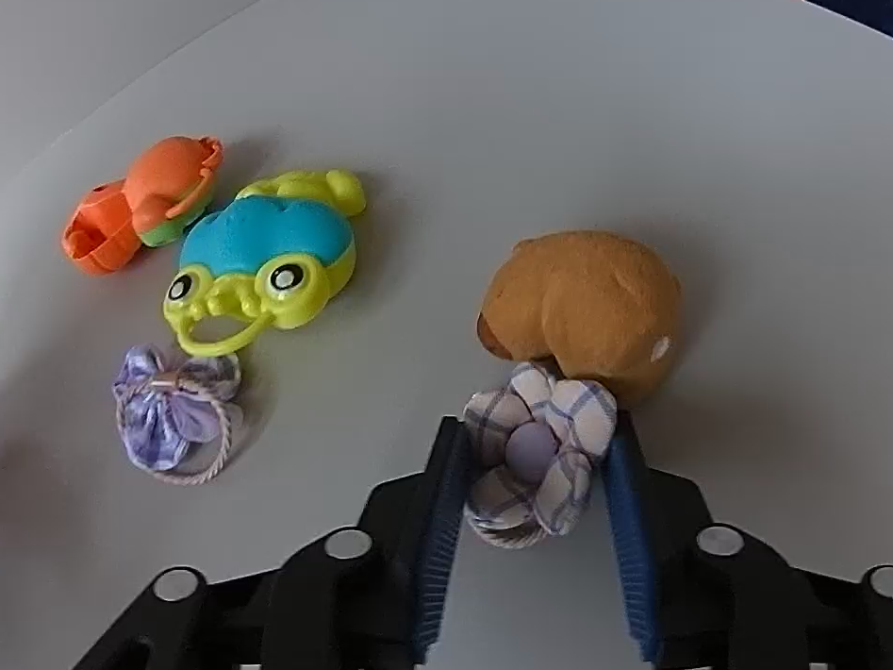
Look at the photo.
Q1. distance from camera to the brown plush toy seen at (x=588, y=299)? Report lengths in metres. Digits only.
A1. 0.119

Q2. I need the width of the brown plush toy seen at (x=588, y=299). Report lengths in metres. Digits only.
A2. 0.043

